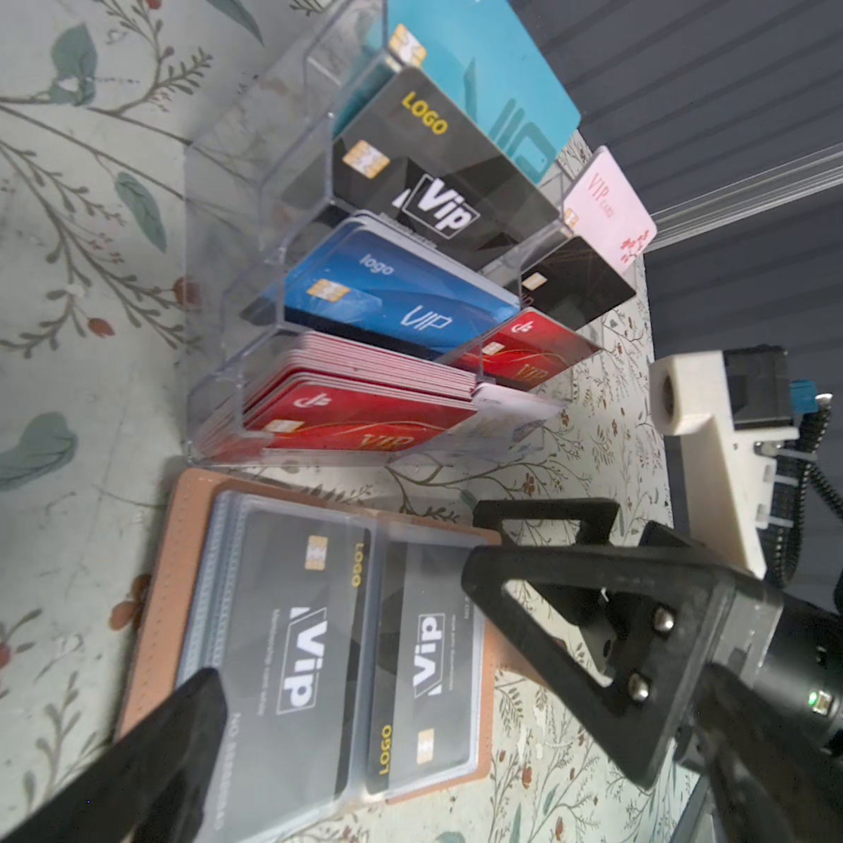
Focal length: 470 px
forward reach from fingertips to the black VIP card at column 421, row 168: 3.8 in
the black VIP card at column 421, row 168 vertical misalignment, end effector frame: up 3.5 in
